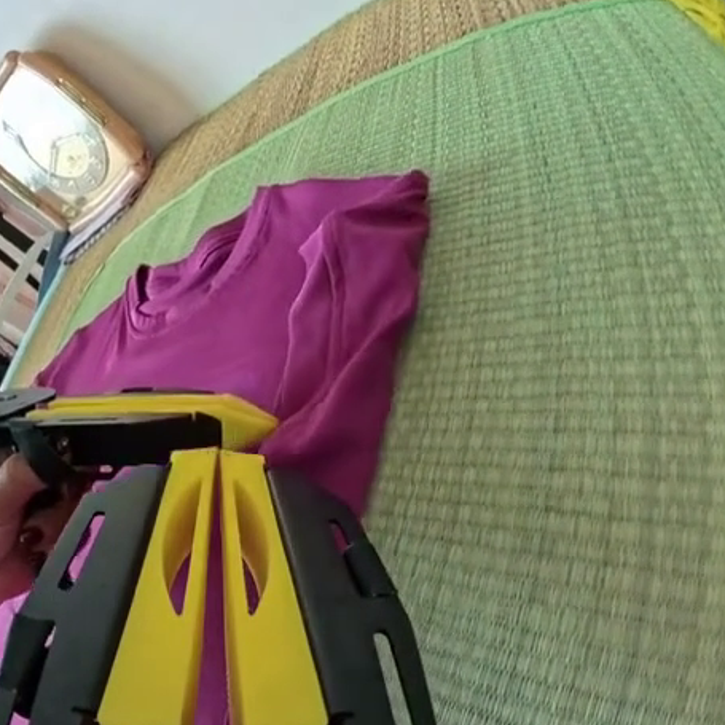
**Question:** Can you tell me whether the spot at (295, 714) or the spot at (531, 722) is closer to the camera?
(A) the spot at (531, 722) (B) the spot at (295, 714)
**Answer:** B

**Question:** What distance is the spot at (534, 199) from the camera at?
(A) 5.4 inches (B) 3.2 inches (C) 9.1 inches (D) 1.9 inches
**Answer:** C

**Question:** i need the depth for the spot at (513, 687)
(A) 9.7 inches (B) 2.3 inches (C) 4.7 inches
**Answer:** C

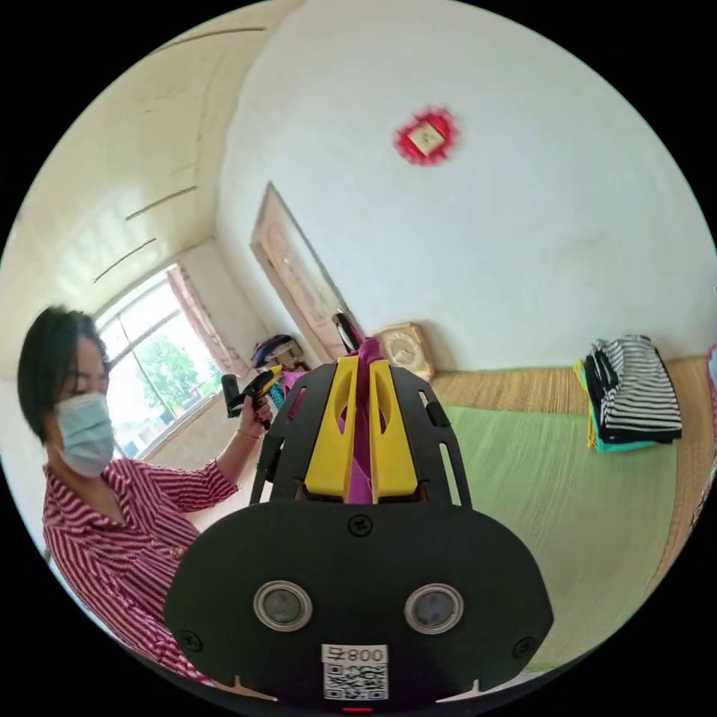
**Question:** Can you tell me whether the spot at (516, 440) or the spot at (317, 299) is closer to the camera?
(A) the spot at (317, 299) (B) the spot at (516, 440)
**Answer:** B

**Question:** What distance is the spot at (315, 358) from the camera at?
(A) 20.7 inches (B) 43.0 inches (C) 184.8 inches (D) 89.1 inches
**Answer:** D

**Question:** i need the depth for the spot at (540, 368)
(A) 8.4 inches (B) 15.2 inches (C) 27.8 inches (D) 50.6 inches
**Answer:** C

